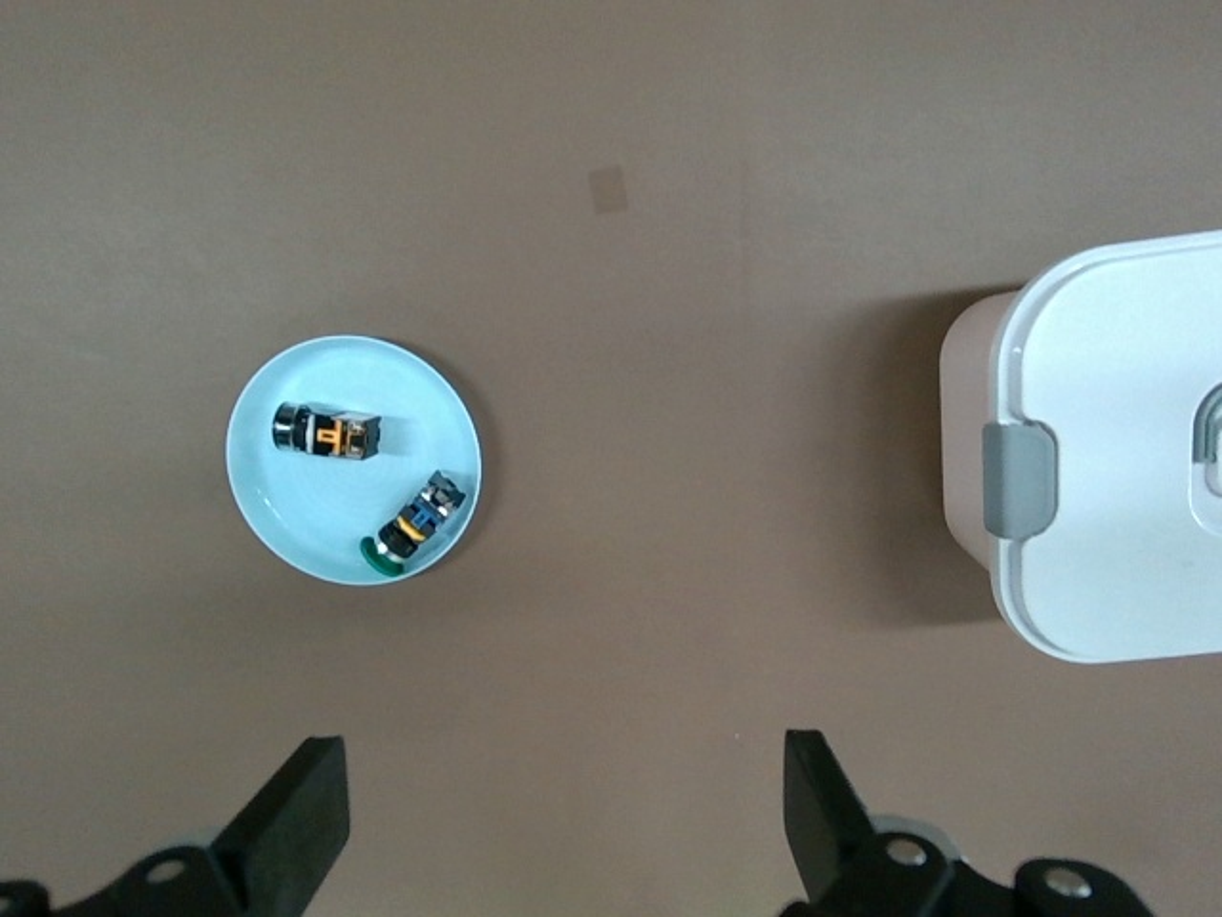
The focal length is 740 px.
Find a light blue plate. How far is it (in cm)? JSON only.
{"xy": [287, 509], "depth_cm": 56.1}
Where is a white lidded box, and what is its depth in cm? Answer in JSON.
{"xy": [1108, 449], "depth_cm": 40.0}
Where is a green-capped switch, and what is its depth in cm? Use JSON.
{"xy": [411, 532], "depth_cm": 52.8}
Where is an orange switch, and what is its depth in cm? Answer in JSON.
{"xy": [331, 434], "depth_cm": 51.5}
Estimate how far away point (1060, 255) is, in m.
0.53
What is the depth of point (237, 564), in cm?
57.3
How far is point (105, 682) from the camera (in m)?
0.59
